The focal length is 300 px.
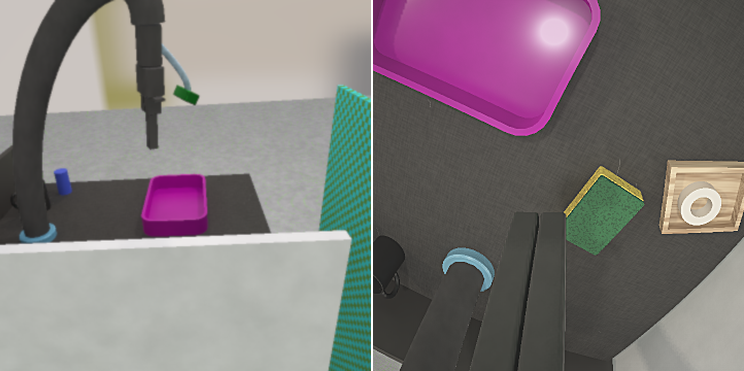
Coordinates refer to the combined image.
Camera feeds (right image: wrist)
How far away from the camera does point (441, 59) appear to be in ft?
1.056

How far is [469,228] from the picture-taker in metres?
0.444

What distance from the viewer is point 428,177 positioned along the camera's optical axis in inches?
16.06

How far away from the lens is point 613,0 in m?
0.277

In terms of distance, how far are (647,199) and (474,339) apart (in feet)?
1.412

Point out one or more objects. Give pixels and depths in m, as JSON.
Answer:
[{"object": "mug", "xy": [380, 266], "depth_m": 0.426}, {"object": "tray", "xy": [478, 53], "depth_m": 0.316}, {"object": "sponge", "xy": [601, 210], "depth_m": 0.368}]

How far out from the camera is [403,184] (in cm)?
41.8

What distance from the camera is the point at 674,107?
32.7cm

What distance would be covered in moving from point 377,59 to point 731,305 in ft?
2.018

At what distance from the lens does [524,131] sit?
31.2 centimetres

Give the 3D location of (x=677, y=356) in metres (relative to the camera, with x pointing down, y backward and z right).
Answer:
(0.308, -0.440, 0.210)

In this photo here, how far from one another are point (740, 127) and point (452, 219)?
1.421ft

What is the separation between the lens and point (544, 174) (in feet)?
1.271

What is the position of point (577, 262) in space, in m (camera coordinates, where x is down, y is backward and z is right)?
(0.121, -0.456, 0.030)
